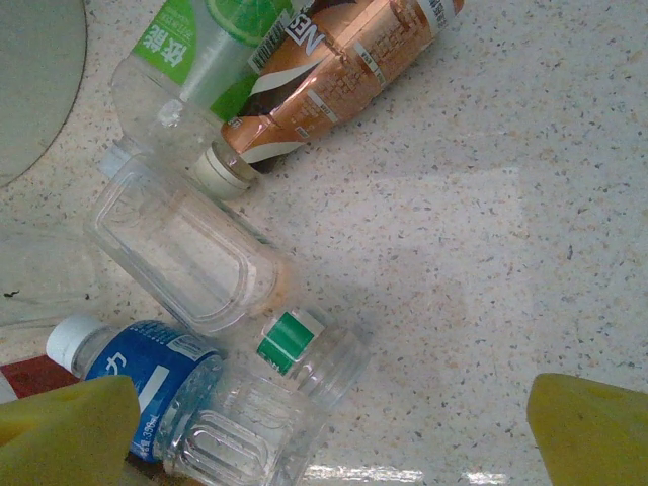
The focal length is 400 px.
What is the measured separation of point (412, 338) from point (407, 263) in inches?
1.70

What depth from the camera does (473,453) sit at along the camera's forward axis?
22.0cm

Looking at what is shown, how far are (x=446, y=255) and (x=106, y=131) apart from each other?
0.241 meters

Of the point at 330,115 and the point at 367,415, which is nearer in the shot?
the point at 330,115

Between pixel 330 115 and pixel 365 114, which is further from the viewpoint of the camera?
pixel 365 114

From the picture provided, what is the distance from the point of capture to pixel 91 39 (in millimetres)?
276

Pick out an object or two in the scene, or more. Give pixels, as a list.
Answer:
- green band (294, 349)

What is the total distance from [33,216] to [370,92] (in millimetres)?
250

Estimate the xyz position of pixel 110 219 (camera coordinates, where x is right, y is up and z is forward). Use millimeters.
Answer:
(-112, 14, 205)

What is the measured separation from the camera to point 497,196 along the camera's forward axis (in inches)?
8.78

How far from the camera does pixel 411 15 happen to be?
7.13 inches

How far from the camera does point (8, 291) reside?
0.637 ft

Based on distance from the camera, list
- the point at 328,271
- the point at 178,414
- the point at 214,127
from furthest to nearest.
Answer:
the point at 328,271
the point at 214,127
the point at 178,414

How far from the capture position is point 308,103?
20.0cm

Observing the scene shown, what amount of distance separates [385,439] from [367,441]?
1.1 cm

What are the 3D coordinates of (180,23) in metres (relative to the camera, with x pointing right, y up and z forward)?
(-0.074, 0.114, 0.201)

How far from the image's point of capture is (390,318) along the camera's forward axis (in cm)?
23.1

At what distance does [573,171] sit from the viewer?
0.216 metres
